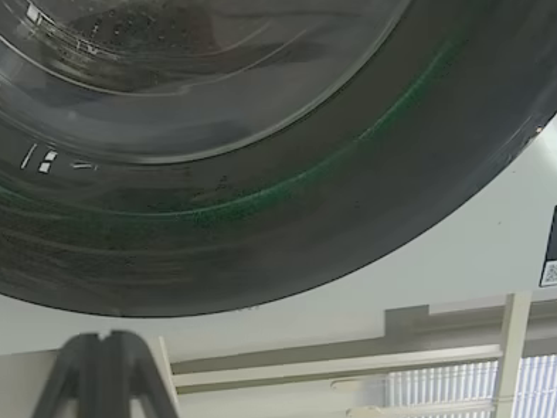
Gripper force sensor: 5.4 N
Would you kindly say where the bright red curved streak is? The curved streak is green, not red.
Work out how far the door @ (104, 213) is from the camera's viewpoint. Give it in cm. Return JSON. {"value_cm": 41.2}
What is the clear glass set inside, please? A dark round rim
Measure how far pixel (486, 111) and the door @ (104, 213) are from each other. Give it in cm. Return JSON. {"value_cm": 21.6}
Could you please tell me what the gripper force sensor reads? 5.4 N
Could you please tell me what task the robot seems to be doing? The robot seems to be approaching the round door of a washing machine or dryer.
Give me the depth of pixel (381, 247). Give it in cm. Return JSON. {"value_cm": 43.5}
